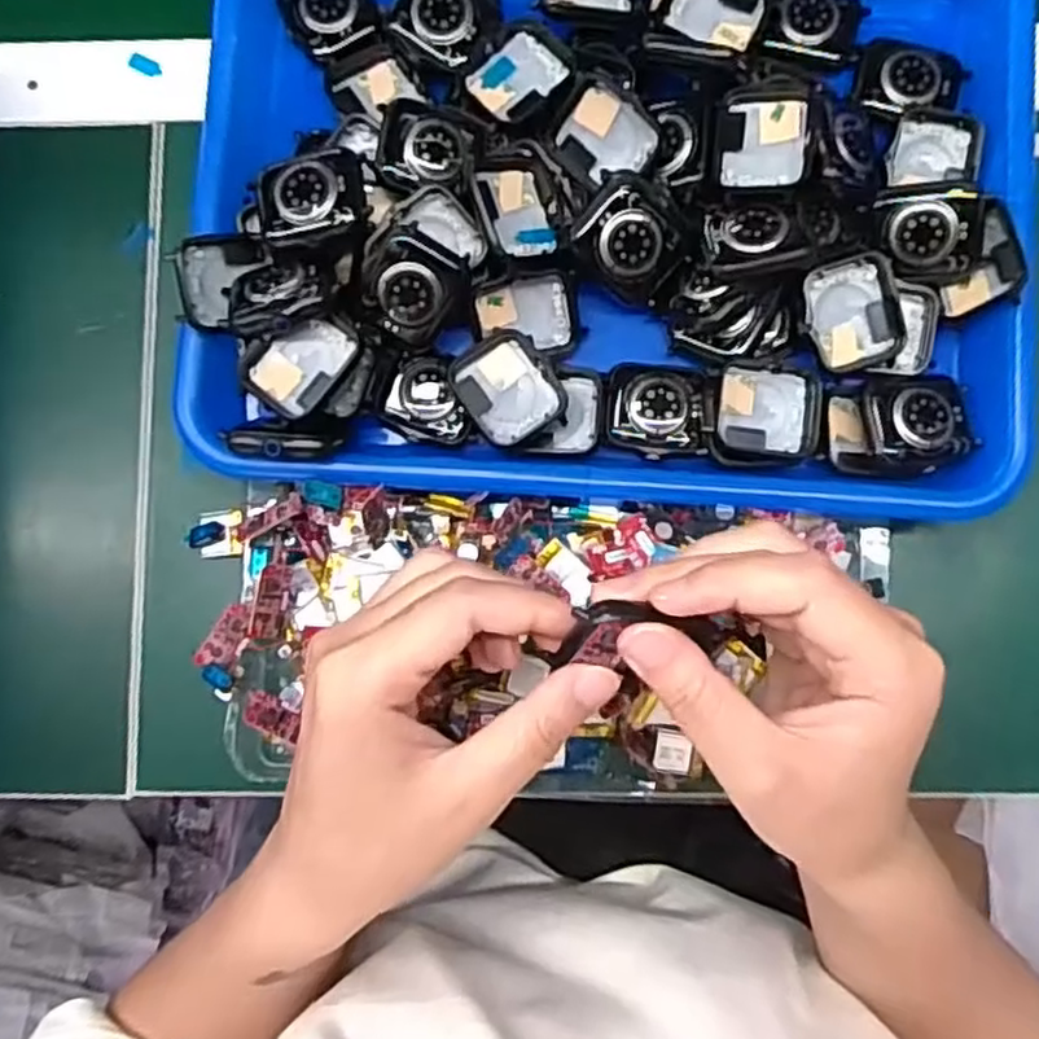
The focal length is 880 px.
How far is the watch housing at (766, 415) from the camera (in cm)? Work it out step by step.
Opposite edges: (714, 415), (820, 415)
Actual size ≈ 4.1 cm
Apparent size = 820 - 714 = 106 px
Distance = focal length * actual size / apparent size = 880 * 4.1 / 106 = 34.0 cm
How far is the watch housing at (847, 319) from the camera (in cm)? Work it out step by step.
Opposite edges: (840, 259), (865, 368)
Actual size ≈ 4.4 cm
Apparent size = sqrt((865 - 840)^2 + (368 - 259)^2) = 112 px
Distance = focal length * actual size / apparent size = 880 * 4.4 / 112 = 34.6 cm
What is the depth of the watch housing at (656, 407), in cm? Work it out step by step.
Opposite edges: (606, 412), (706, 412)
Actual size ≈ 3.9 cm
Apparent size = 706 - 606 = 100 px
Distance = focal length * actual size / apparent size = 880 * 3.9 / 100 = 34.3 cm
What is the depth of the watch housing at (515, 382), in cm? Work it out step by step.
Opposite edges: (478, 342), (541, 431)
Actual size ≈ 4.3 cm
Apparent size = sqrt((541 - 478)^2 + (431 - 342)^2) = 109 px
Distance = focal length * actual size / apparent size = 880 * 4.3 / 109 = 34.7 cm
